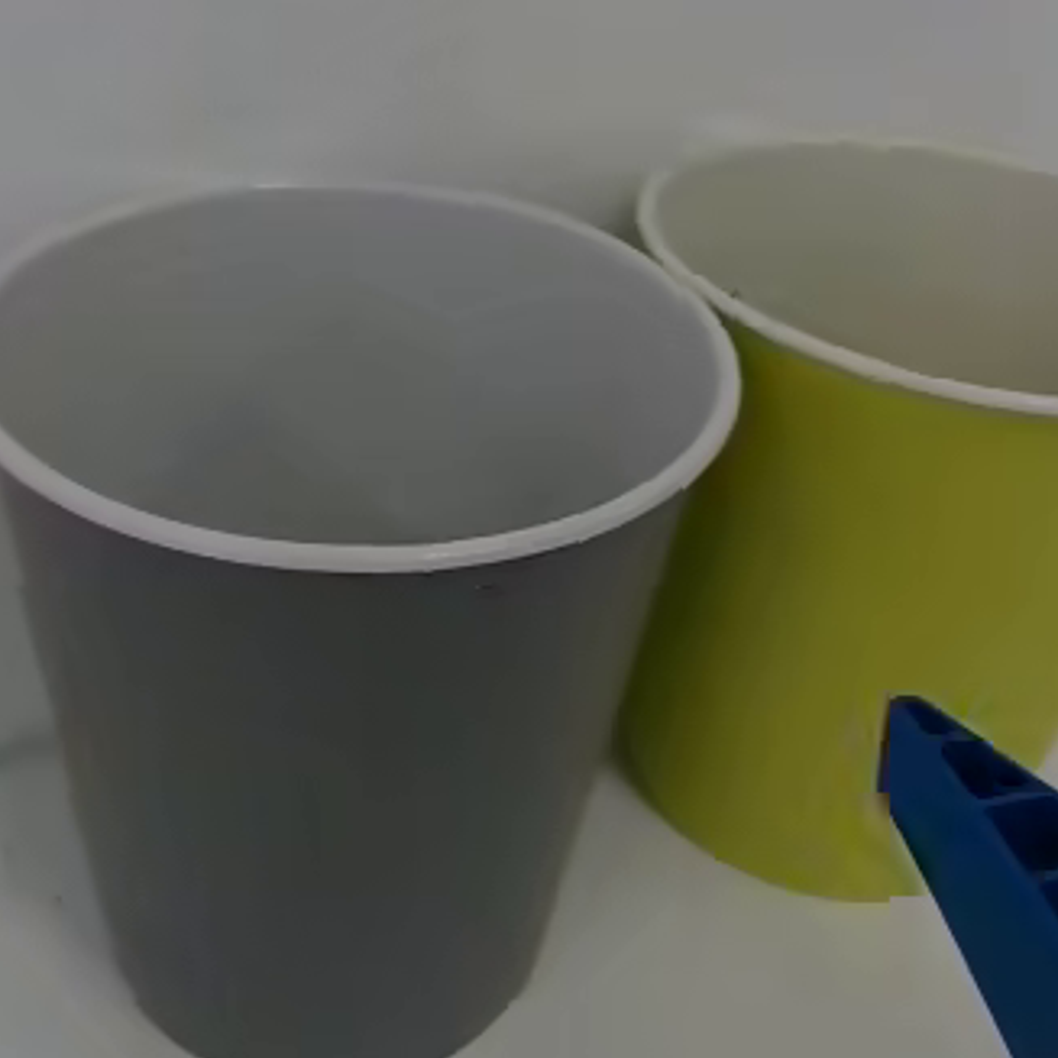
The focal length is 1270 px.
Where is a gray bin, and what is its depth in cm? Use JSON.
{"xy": [334, 606], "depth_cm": 26.5}
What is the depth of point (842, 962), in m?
0.44
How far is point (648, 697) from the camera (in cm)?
48.1
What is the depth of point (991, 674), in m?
0.40
